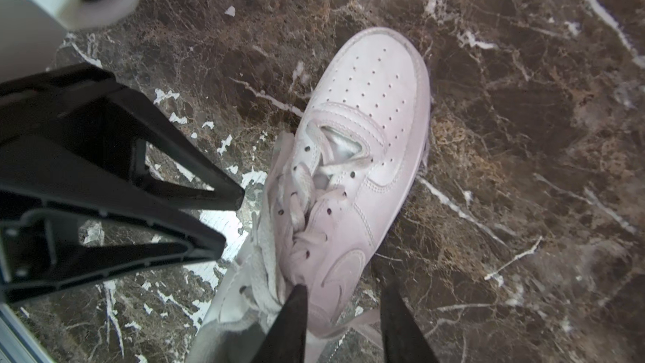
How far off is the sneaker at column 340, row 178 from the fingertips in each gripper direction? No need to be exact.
The fingertips need to go 1 mm to the right, 8 mm up and 69 mm forward.
